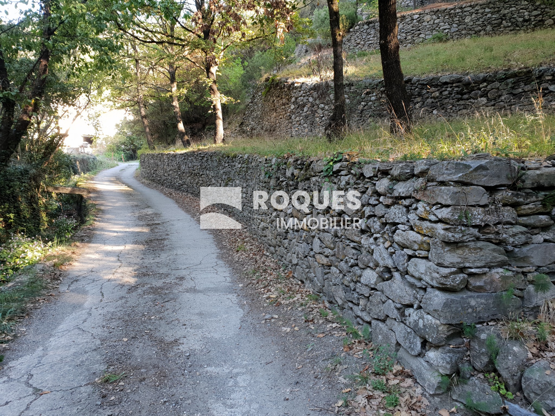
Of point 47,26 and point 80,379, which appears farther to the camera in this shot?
point 47,26

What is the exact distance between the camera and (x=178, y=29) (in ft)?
60.1

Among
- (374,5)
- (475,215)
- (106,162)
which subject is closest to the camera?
(475,215)

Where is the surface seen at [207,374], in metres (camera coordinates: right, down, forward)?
(-0.91, 2.15, 3.98)

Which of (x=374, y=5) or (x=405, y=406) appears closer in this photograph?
(x=405, y=406)

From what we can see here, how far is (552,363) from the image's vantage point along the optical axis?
2.57 meters

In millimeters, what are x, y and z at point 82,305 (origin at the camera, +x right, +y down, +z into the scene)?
(-3549, 1781, 5602)

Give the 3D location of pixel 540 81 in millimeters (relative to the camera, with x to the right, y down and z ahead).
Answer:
(7306, -3523, 8547)

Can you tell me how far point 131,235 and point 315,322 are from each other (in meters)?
7.19

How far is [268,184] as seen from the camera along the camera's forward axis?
25.8 feet

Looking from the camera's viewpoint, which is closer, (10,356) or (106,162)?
(10,356)

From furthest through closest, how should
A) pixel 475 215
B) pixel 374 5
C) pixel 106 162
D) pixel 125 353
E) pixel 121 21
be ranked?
pixel 106 162
pixel 374 5
pixel 121 21
pixel 125 353
pixel 475 215

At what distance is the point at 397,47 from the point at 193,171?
1096 cm

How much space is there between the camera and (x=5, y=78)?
8.78m

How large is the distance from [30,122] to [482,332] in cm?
1214

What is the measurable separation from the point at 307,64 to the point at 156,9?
913 centimetres

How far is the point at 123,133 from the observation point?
44406 millimetres

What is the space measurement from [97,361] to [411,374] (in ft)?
13.0

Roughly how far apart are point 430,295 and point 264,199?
5473mm

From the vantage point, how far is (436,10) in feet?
58.4

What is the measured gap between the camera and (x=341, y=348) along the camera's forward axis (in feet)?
13.8

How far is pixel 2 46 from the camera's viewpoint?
28.2 ft

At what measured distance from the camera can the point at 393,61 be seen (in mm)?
6637
